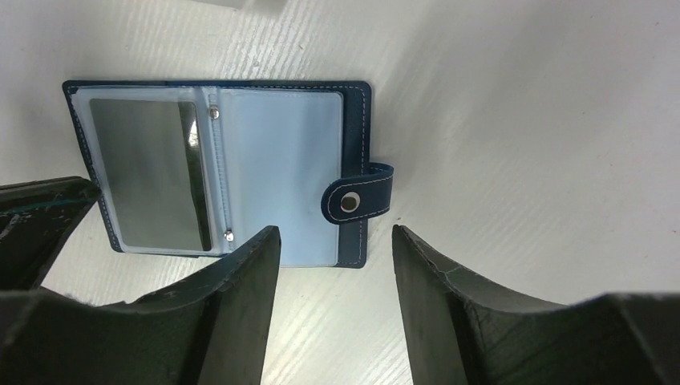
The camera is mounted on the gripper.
Which side of the photo is the card holder located at (218, 158) on, left or right? Answer in JSON. -> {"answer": "left"}
Which side edge, right or left, would the card holder located at (218, 158) leave the frame through if it took the shortest horizontal path out? Answer in JSON. -> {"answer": "left"}
